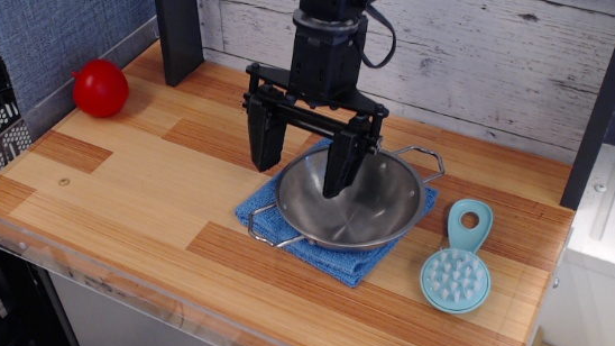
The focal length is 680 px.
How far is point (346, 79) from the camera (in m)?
0.436
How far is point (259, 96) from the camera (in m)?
0.448
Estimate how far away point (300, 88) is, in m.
0.427
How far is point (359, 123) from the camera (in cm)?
42.2
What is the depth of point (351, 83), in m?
0.447
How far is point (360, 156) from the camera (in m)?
0.448
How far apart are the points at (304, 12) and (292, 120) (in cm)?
7.3
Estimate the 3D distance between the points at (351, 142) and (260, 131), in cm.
6.7
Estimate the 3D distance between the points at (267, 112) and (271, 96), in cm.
1.3
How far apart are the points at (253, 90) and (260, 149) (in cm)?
4.0
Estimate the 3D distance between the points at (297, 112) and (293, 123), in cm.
0.8
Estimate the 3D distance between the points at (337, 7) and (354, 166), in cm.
10.7
